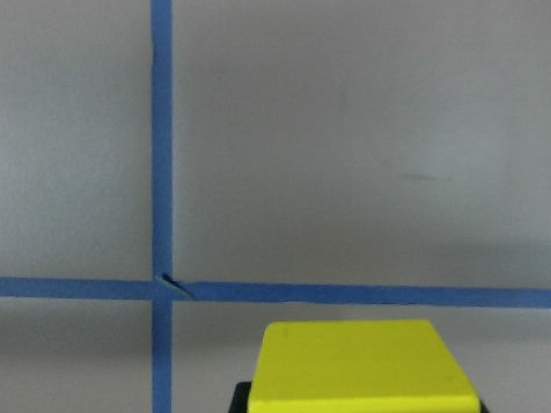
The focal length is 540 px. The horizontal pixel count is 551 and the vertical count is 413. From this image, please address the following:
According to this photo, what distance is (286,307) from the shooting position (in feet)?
0.948

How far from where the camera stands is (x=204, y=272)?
29.2 centimetres

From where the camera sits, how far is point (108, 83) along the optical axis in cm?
27.9

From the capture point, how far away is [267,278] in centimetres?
29.2

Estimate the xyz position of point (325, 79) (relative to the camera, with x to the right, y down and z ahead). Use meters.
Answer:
(0.027, -0.067, 0.282)

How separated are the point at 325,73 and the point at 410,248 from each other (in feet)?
0.344

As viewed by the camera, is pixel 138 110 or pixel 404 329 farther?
pixel 138 110

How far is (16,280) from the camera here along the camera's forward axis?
0.291 metres

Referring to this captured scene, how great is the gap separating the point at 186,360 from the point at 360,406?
177 mm

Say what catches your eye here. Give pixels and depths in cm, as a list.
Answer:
- yellow block (365, 399): 13.3 cm

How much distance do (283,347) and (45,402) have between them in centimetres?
19.6

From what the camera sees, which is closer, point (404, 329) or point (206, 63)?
point (404, 329)

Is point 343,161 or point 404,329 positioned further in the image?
point 343,161

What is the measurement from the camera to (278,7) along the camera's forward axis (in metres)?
0.279

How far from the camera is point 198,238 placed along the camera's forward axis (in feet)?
0.959

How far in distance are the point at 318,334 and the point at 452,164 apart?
0.155m

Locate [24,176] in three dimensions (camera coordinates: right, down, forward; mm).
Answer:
(-129, -15, 285)

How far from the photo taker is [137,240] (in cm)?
29.1
